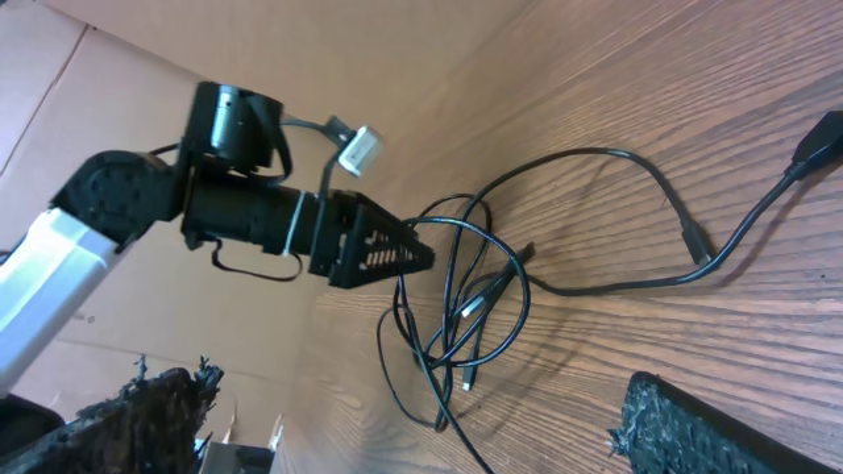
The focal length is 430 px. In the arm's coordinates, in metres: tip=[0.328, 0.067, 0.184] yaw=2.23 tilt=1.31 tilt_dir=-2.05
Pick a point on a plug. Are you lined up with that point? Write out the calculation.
Plug: pixel (818, 152)
Going straight down, the gripper lands at: (819, 470)
Offset right in the image ≈ 0.064 m
Offset up in the image ≈ 0.130 m
Image right, in the arm's axes = (cos(yaw), sin(yaw)) = (cos(2.23), sin(2.23)) = (-0.612, 0.790)
Image up, in the arm's axes = (-sin(yaw), cos(yaw)) = (-0.790, -0.612)
Move = offset right · image right + offset up · image up = 0.064 · (-0.612, 0.790) + 0.130 · (-0.790, -0.612) = (-0.142, -0.029) m
Goal = tip + move = (0.328, 0.067) + (-0.142, -0.029) = (0.186, 0.038) m
Length of the move = √((-0.142)² + (-0.029)²) = 0.145 m
Lined up (within 0.02 m)? 0.145 ≥ 0.02, so no
